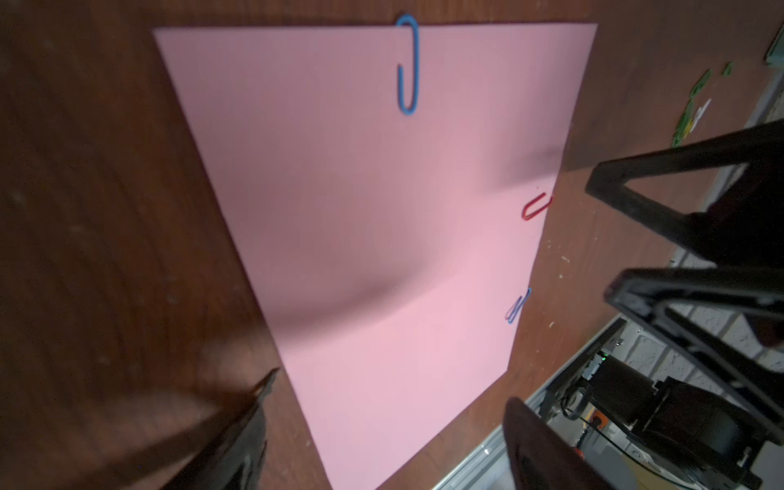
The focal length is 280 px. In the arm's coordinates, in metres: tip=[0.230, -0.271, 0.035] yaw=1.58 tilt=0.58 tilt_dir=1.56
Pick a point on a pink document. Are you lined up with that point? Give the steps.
Pink document: at (371, 203)
Going straight down, the gripper lands at: (354, 361)
Gap right in the picture ≈ 0.009 m
Gap up in the picture ≈ 0.062 m
Picture right, in the arm's axes = (cos(yaw), sin(yaw)) = (cos(1.58), sin(1.58)) = (-0.009, 1.000)
Picture up, in the arm's axes = (-sin(yaw), cos(yaw)) = (-1.000, -0.009)
Move = gap right × picture right + gap up × picture up = 0.009 × (-0.009, 1.000) + 0.062 × (-1.000, -0.009) = (-0.062, 0.008) m
New position = tip + move = (0.230, -0.271) + (-0.062, 0.008) = (0.168, -0.263) m
Distance to move = √((-0.062)² + 0.008²) = 0.063 m
Lined up (within 0.02 m)? 0.063 ≥ 0.02, so no
